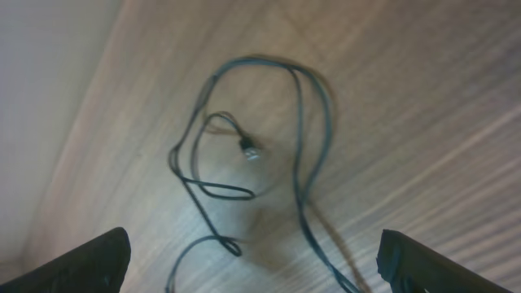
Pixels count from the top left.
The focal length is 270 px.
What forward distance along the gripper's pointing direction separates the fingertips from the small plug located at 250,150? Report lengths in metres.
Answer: 0.199
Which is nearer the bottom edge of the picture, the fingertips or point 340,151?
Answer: the fingertips
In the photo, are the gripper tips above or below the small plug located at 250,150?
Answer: below
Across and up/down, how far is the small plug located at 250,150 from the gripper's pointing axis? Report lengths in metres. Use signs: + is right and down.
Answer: [-0.010, 0.058]
